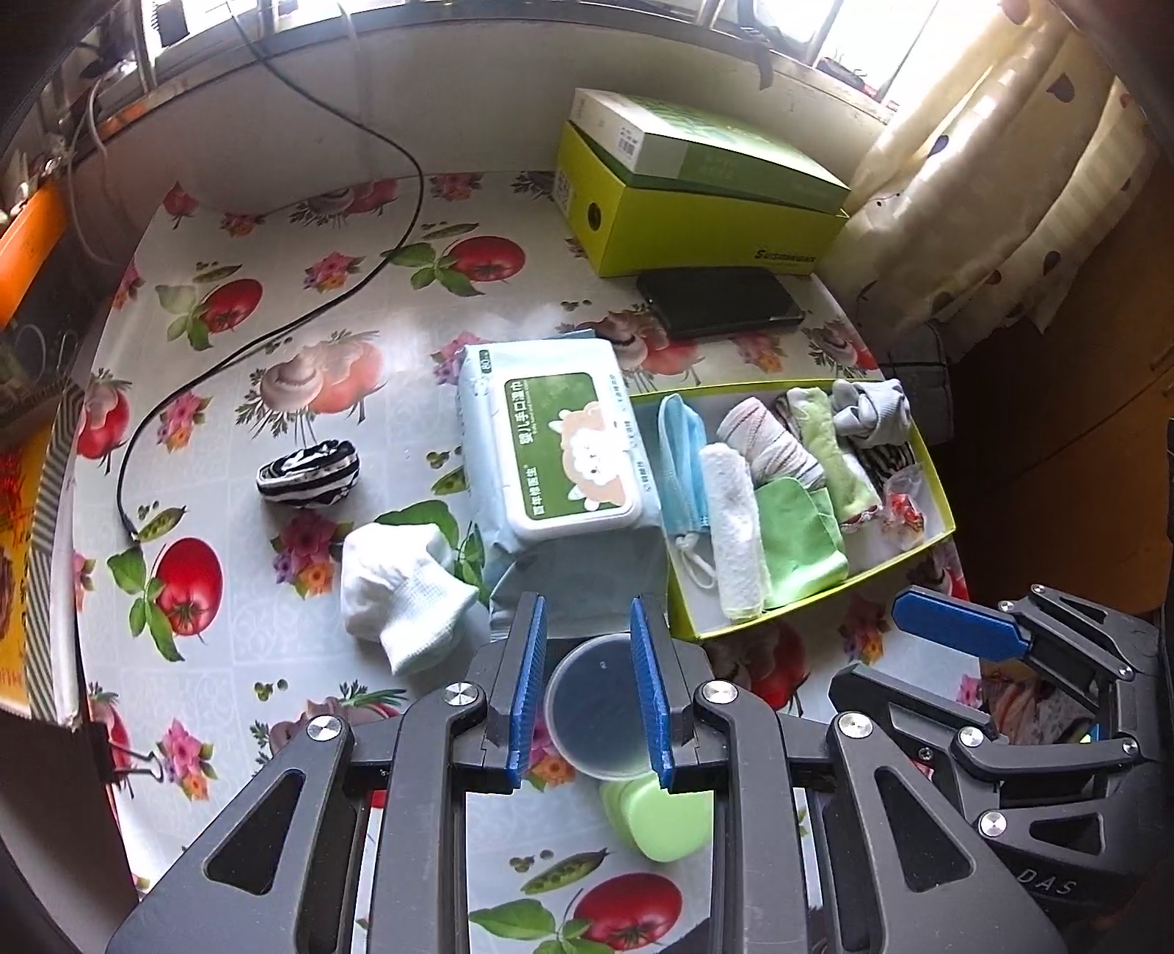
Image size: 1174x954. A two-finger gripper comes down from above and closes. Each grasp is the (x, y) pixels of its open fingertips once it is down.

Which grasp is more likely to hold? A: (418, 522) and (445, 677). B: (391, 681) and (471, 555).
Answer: A

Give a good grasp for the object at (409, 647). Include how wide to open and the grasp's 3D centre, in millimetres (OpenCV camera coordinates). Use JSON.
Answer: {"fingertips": [[340, 558], [473, 639]], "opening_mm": 90, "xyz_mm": [-101, 59, 232]}

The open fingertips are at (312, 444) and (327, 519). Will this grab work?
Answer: Yes

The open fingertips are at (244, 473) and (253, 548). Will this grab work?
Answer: No

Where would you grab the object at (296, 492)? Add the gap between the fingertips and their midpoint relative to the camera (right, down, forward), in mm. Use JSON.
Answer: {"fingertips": [[307, 440], [321, 527]], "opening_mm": 62, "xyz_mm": [-168, -7, 245]}

